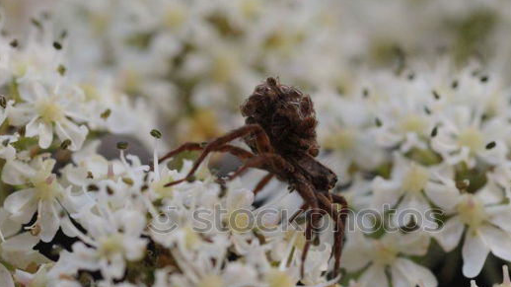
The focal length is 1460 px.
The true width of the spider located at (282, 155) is 1.2 cm.
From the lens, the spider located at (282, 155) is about 10.0 cm away.
